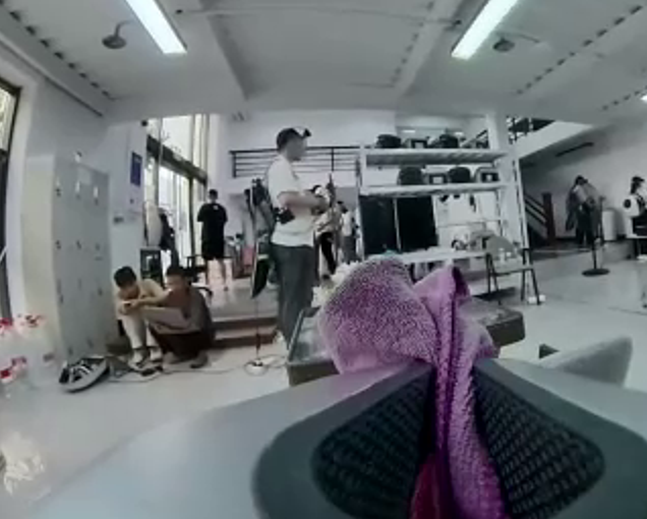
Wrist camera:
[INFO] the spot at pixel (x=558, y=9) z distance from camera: 1.63 meters
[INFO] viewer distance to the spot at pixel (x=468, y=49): 2.10 meters
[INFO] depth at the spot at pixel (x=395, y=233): 2.55 meters
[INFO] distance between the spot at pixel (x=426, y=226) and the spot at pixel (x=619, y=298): 2.21 meters
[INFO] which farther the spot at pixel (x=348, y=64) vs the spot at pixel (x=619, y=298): the spot at pixel (x=348, y=64)
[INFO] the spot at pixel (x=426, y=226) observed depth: 2.58 meters
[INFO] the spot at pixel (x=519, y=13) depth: 1.84 meters
